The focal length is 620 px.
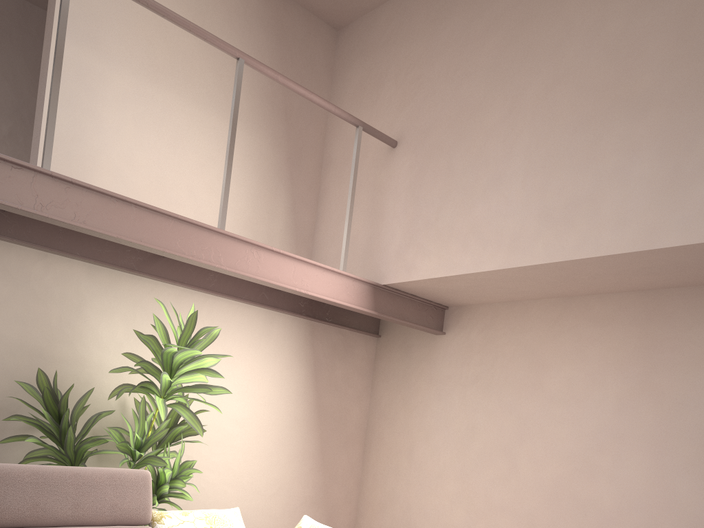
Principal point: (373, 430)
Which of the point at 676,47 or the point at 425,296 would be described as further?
the point at 425,296

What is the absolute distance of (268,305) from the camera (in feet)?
14.4

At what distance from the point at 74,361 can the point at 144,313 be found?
51cm

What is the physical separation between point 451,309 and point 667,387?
5.58 feet

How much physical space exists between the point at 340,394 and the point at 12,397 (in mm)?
2387

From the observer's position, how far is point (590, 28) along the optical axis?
126 inches

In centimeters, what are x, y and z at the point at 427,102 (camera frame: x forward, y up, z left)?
(399, 210, -35)

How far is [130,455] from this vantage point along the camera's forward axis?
3.16m

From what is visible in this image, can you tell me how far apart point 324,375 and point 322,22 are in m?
2.63

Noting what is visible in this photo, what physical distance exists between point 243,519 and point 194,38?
3.18 m

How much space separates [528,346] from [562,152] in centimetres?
124

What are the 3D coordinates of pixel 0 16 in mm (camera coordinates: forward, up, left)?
(4716, 3130, 2821)

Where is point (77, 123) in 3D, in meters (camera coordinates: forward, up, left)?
(3.56, 1.75, 1.69)

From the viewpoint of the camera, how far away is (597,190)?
3.08 meters

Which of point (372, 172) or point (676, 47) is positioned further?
point (372, 172)

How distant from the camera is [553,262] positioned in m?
3.24

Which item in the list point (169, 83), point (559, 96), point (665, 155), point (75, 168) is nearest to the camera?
point (665, 155)

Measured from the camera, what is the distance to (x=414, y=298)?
14.3ft

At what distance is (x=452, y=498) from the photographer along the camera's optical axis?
4442 millimetres

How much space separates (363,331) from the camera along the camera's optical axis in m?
4.98

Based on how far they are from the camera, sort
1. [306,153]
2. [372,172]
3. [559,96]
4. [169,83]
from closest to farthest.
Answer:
[559,96], [169,83], [372,172], [306,153]

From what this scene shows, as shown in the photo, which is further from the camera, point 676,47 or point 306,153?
point 306,153

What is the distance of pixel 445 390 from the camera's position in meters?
4.58
